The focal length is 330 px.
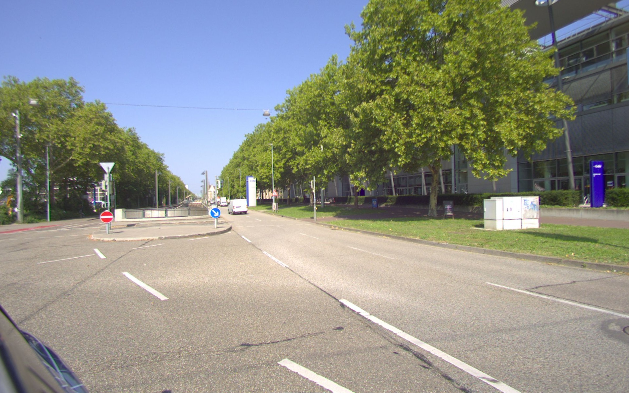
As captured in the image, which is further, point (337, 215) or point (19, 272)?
point (337, 215)

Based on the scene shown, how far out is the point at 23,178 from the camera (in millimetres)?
36956

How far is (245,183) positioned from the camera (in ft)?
213

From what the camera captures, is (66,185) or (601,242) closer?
(601,242)

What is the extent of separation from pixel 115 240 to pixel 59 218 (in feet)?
109

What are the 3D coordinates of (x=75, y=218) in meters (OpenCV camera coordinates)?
(-32.51, 3.06, 45.33)

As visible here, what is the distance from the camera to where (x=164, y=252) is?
36.5ft

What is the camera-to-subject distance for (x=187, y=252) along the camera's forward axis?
1122 centimetres

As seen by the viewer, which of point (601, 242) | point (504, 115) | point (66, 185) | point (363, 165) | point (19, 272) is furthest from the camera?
point (66, 185)

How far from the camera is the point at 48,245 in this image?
15.3 metres

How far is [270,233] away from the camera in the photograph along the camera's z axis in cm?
1809

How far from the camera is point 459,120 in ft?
55.4

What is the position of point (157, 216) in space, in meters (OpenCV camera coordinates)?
(-12.62, 1.74, 27.14)

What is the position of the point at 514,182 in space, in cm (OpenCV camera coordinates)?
(2427, -149, 3866)

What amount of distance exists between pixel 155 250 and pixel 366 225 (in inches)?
469

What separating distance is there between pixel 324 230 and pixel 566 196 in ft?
54.8

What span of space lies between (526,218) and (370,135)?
30.6 ft

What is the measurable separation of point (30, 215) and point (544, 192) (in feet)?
162

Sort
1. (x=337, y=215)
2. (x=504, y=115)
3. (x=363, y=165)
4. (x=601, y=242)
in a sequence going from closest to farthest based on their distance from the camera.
(x=601, y=242), (x=504, y=115), (x=363, y=165), (x=337, y=215)

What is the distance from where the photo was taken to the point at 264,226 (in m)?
23.3

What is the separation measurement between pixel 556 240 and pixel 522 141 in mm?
8615

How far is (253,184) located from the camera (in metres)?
65.3
